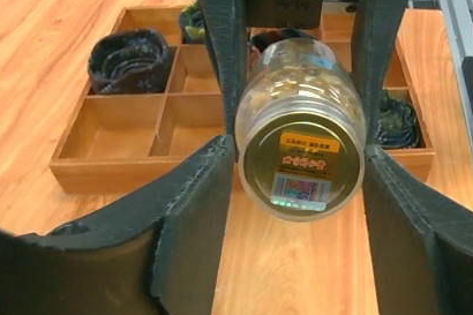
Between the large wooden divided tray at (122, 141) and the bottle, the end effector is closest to the bottle.
